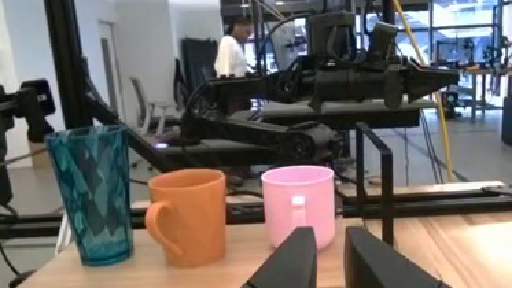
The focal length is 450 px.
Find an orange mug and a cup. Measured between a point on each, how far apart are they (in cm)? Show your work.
Orange mug: at (184, 220), depth: about 48.4 cm
Cup: at (298, 185), depth: about 48.6 cm
Gap across the image: about 12.9 cm
Depth gap = 48.6 - 48.4 = 0.2 cm
Total distance = sqrt(gap across the image^2 + depth gap^2) = sqrt(12.9^2 + 0.2^2) = 12.9 cm
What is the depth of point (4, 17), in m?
4.539
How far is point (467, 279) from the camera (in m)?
0.525
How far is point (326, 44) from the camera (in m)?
0.656
